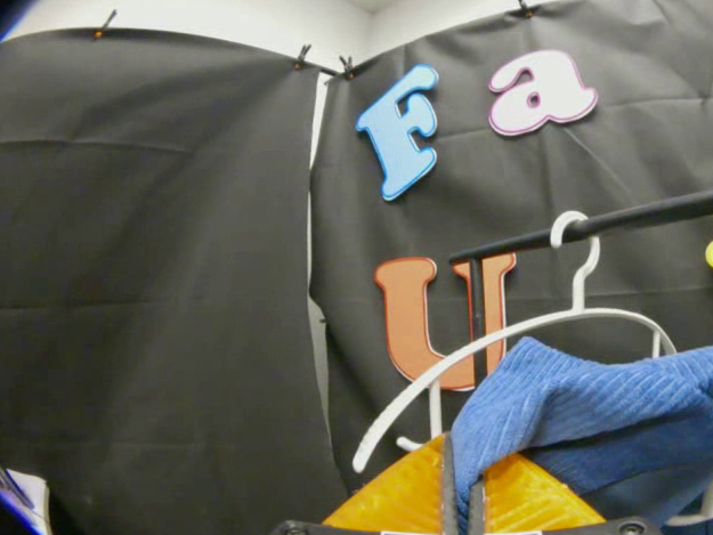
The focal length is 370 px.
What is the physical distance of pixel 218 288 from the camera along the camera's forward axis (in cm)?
74.3

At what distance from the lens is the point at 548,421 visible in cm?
11.3

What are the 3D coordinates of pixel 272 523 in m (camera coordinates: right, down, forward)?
(-0.262, 0.655, 0.646)

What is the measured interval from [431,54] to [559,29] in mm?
315

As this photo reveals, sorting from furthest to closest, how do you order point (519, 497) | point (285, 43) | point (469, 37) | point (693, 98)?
point (285, 43)
point (469, 37)
point (693, 98)
point (519, 497)

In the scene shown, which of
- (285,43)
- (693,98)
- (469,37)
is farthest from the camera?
(285,43)

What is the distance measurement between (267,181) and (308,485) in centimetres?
79.9

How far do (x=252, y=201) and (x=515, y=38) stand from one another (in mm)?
718

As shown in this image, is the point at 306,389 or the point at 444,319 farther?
the point at 306,389

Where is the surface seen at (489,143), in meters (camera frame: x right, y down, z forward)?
(0.240, -0.274, 0.625)

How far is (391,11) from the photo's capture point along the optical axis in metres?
1.48

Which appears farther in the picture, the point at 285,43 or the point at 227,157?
the point at 285,43

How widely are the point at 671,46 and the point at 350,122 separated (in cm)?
77.4

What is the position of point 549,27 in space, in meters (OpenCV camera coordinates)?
(0.359, -0.608, 0.550)

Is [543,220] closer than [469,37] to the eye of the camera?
Yes

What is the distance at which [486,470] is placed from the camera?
0.10 m

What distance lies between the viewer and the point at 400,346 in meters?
0.70

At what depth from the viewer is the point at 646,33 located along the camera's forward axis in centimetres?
40.5

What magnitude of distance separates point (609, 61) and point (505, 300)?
57.5cm

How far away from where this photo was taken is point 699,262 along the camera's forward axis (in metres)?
0.37

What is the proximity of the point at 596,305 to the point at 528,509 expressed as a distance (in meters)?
0.53

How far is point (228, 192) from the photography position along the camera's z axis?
0.79 m

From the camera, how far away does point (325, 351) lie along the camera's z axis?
2.792 feet
